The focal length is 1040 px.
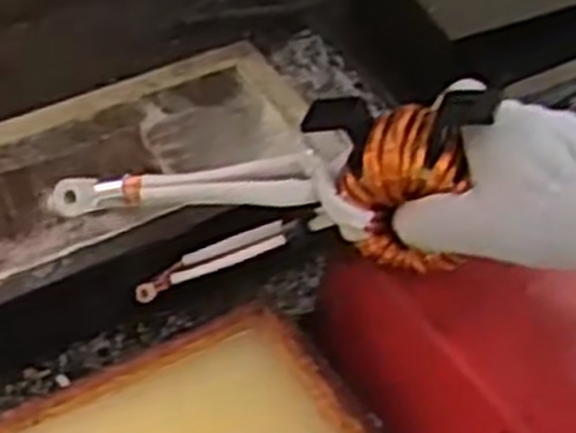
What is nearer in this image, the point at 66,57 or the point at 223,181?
the point at 223,181

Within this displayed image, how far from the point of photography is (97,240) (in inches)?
24.86

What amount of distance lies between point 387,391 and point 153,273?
6.46 inches

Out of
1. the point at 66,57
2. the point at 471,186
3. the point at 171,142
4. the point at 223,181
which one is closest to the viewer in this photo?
the point at 471,186

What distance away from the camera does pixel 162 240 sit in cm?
62.9

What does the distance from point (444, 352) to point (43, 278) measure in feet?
0.771

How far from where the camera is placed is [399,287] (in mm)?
589

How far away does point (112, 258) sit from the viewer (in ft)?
2.029

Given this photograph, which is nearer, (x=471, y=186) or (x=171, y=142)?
(x=471, y=186)

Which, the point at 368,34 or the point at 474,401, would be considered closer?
the point at 474,401

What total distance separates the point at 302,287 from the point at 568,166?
25.9 centimetres

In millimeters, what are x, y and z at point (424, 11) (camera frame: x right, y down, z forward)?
(107, -162, 852)

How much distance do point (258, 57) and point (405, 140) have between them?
24.4 centimetres

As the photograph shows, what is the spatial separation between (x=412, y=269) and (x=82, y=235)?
202 millimetres

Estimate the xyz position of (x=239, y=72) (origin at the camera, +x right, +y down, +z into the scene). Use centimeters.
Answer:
(-3.6, -10.4, 75.8)

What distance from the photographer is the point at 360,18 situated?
3.059 ft

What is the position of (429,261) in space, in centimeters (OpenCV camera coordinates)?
(7.8, 2.5, 58.3)

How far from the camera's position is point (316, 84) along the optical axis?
0.749 meters

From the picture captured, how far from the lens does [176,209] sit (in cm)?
64.1

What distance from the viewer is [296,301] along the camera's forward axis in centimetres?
71.2

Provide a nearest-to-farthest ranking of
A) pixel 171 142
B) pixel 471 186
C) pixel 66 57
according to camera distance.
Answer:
pixel 471 186, pixel 171 142, pixel 66 57

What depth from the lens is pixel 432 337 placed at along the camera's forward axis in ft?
1.894

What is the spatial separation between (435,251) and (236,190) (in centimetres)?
12.7
